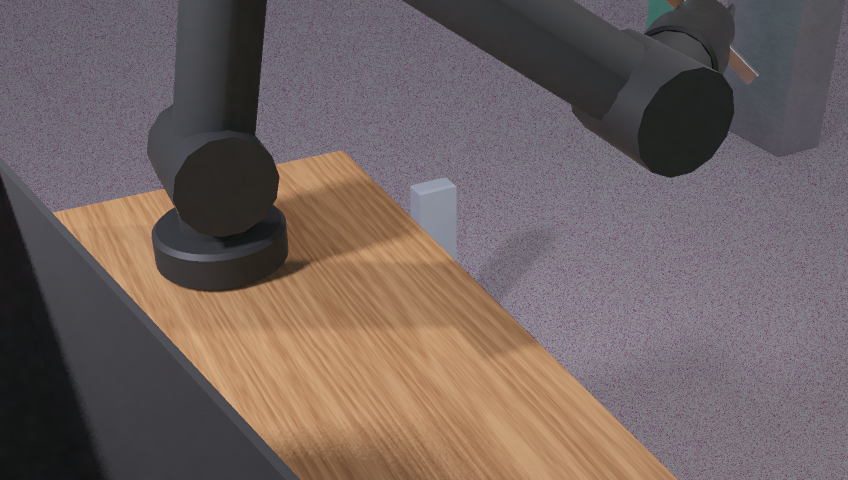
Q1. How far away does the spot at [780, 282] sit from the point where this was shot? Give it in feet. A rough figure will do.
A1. The estimated depth of the spot at [780, 282] from the camera is 7 ft.

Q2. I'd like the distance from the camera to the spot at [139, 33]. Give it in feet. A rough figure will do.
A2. The depth of the spot at [139, 33] is 12 ft.

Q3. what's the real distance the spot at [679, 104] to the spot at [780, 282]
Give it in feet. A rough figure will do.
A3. A string stretched from the spot at [679, 104] to the spot at [780, 282] would measure 5 ft.

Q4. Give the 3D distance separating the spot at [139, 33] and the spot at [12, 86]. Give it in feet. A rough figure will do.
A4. In the real scene, the spot at [139, 33] and the spot at [12, 86] are separated by 2 ft, point to point.

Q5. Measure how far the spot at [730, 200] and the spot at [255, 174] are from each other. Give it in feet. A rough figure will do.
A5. Taking depth into account, the spot at [730, 200] and the spot at [255, 174] are 6 ft apart.

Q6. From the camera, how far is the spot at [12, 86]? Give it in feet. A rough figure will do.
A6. The depth of the spot at [12, 86] is 10 ft.

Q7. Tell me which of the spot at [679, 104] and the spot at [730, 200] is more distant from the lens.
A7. Of the spot at [679, 104] and the spot at [730, 200], the camera is farther from the spot at [730, 200].

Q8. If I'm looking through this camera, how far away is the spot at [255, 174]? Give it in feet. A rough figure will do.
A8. The distance from the camera to the spot at [255, 174] is 3 ft.

